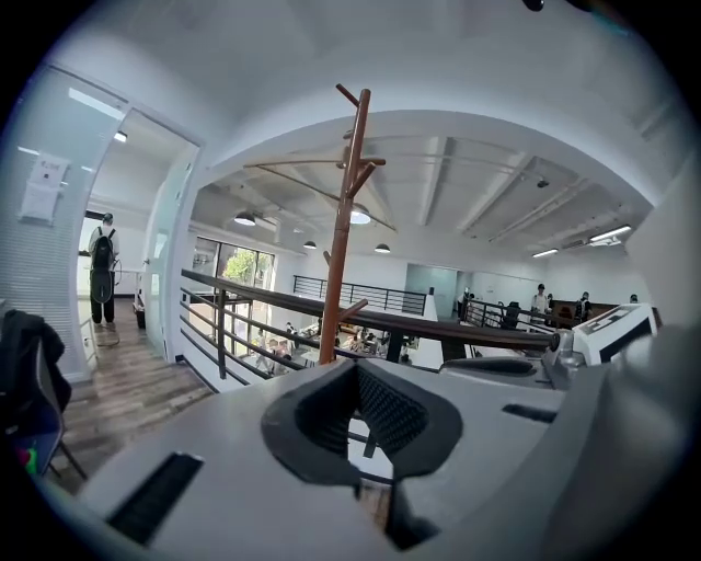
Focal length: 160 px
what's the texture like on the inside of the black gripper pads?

a bumpy, grid-like texture

Depth-wise, the stand near (341, 251) or the surface at (425, 151): which comes first?

The stand near (341, 251).

is the surface at (385, 231) behind the surface at (243, 153) depth-wise
True or false?

True.

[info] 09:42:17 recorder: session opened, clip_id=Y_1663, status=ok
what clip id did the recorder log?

the clip id in the log is Y_1663.

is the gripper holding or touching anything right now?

nothing that can be seen

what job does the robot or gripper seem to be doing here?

no clear task can be made out, it's just facing a coat stand by a railing above an open office.

Could you check if the surface at (363, 301) is closer to the camera than 0.2 metres? True or false?

False.

What distance separates the surface at (381, 276) from the camera?

Roughly 6.09 metres.

